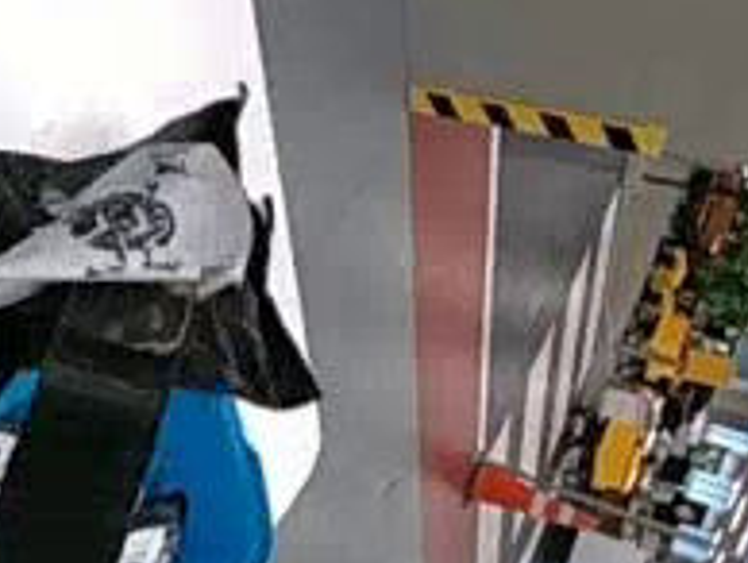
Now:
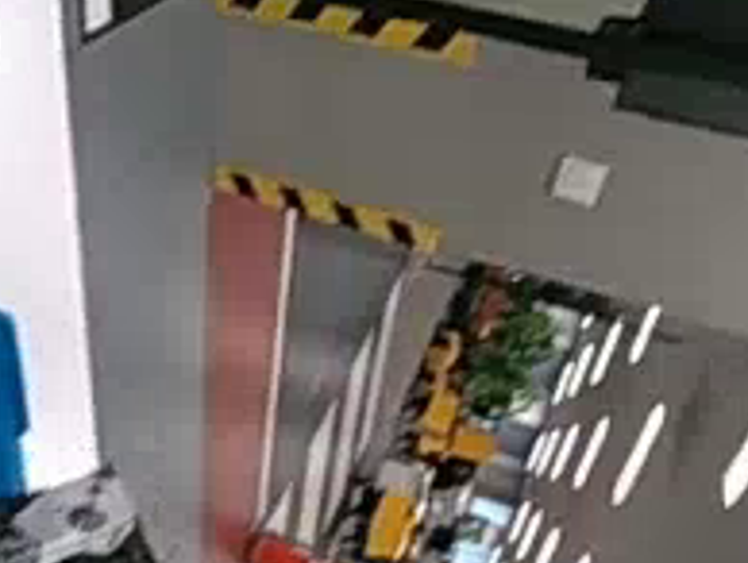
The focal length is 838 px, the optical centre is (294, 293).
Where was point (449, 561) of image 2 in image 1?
[683, 492]
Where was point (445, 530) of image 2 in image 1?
[678, 460]
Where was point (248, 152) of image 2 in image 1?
[445, 61]
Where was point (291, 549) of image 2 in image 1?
[513, 480]
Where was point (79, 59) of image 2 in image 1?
out of view
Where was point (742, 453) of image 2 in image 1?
out of view
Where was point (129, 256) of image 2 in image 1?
[329, 190]
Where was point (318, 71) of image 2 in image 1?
out of view
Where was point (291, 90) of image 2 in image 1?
out of view
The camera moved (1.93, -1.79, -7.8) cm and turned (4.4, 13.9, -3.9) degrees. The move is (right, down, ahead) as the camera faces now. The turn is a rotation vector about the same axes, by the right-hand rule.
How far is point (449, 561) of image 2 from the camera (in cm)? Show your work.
Match in image 1: (683, 492)
Lens distortion: small
Without the rotation = (683, 492) rotated by (-4.4, -13.9, 3.9) degrees = (447, 562)
Shift in x = 447 - 449 = -2 px, too small to triangulate
Depth ≈ 955.5 cm
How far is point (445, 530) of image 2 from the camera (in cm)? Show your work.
Match in image 1: (678, 460)
Lens distortion: small
Without the rotation = (678, 460) rotated by (-4.4, -13.9, 3.9) degrees = (444, 531)
Shift in x = 444 - 445 = -1 px, too small to triangulate
Depth ≈ 984.6 cm
